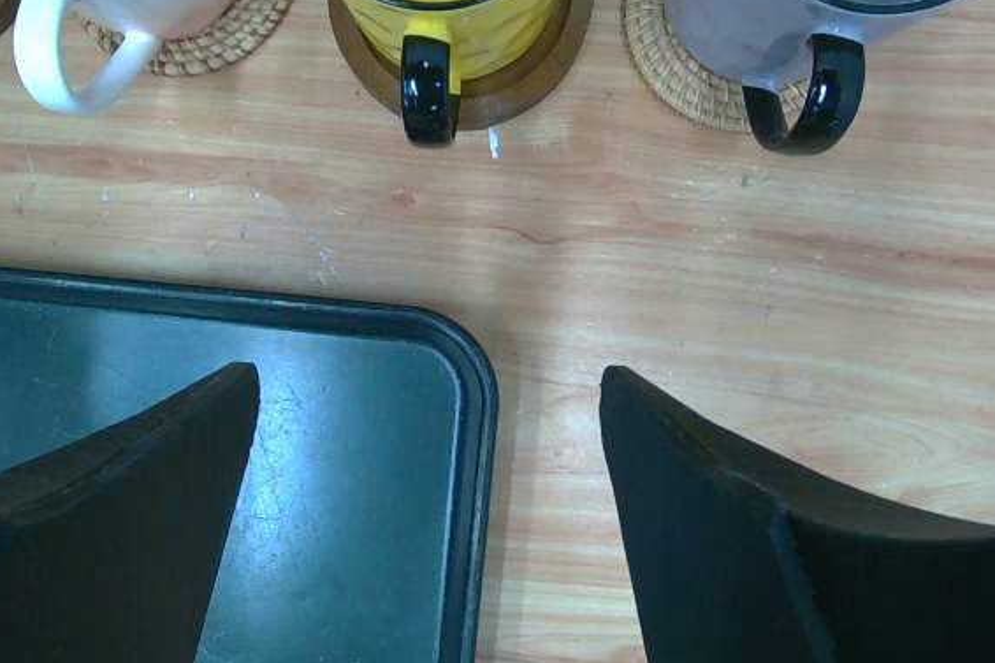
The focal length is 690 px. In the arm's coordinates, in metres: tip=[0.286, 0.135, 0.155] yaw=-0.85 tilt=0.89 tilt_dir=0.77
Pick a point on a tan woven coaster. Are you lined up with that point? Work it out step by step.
Tan woven coaster: pixel (262, 0)
Going straight down, the gripper lands at: (456, 352)
Error right in the picture ≈ -0.083 m
Error up in the picture ≈ 0.146 m
Picture right, in the arm's axes = (cos(yaw), sin(yaw)) = (cos(-0.85), sin(-0.85)) = (0.660, -0.751)
Picture up, in the arm's axes = (-sin(yaw), cos(yaw)) = (0.751, 0.660)
Move = error right · picture right + error up · picture up = -0.083 · (0.660, -0.751) + 0.146 · (0.751, 0.660) = (0.055, 0.159) m
Goal = tip + move = (0.286, 0.135) + (0.055, 0.159) = (0.341, 0.294) m
Distance to move = √(0.055² + 0.159²) = 0.168 m
Lined up (within 0.02 m)? 0.168 ≥ 0.02, so no
